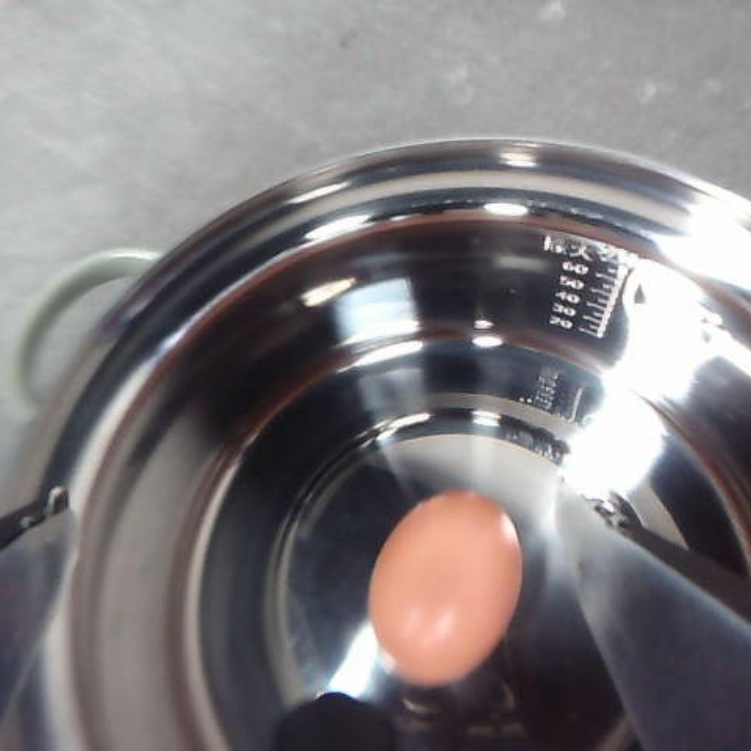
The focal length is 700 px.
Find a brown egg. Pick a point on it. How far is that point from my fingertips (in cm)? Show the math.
Where the fingertips would meet: pixel (323, 509), depth ≈ 13.4 cm
Brown egg: pixel (445, 582), depth ≈ 20.3 cm
Forward = object depth − fingertip depth = 20.3 − 13.4 = 6.9 cm
Right of the fingertips ≈ 3.5 cm
Down from the fingertips ≈ 3.4 cm
Distance = √(forward² + right² + down²) = √(6.9² + 3.5² + 3.4²) = 8.5 cm
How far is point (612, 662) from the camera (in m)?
0.12
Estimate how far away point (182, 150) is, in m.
0.42
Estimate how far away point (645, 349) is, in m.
0.22
